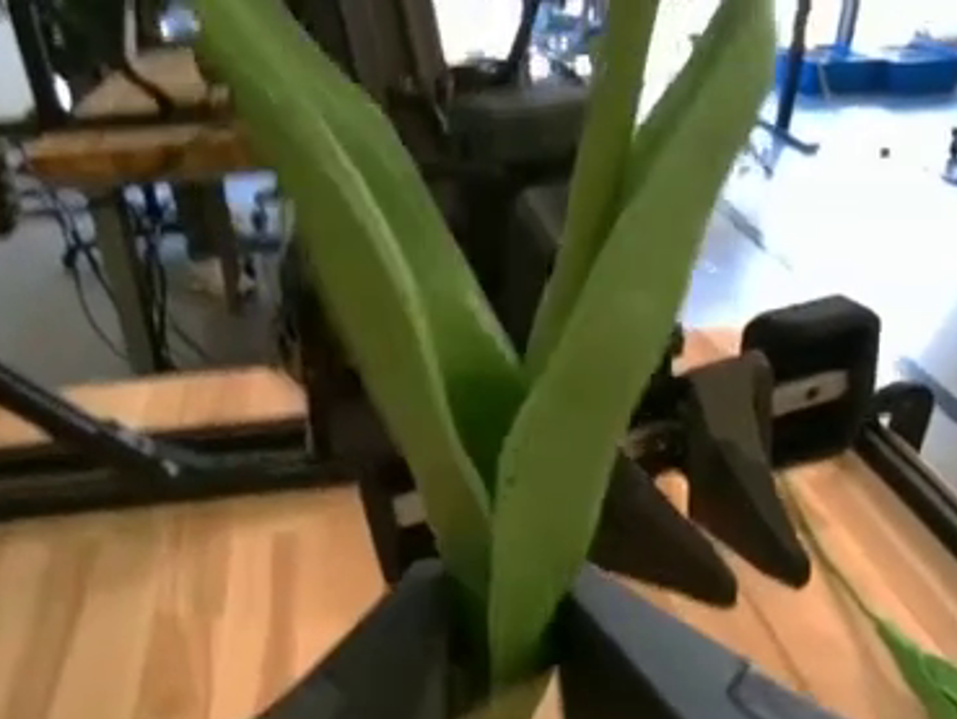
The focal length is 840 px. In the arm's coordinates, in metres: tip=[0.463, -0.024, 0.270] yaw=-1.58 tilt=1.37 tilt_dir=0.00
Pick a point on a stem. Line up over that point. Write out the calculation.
Stem: pixel (507, 611)
Where the gripper would land: (520, 600)
Gap right in the image ≈ -0.002 m
Gap up in the image ≈ -0.009 m
Image right, in the arm's axes = (cos(yaw), sin(yaw)) = (cos(-1.58), sin(-1.58)) = (-0.009, -1.000)
Image up, in the arm's axes = (-sin(yaw), cos(yaw)) = (1.000, -0.009)
Move = gap right · image right + gap up · image up = -0.002 · (-0.009, -1.000) + (-0.009) · (1.000, -0.009) = (-0.009, 0.002) m
Target = tip + move = (0.463, -0.024) + (-0.009, 0.002) = (0.454, -0.022) m
Distance to move = √((-0.009)² + 0.002²) = 0.009 m
Lined up before moving (within 0.02 m)? 0.009 < 0.02, so yes
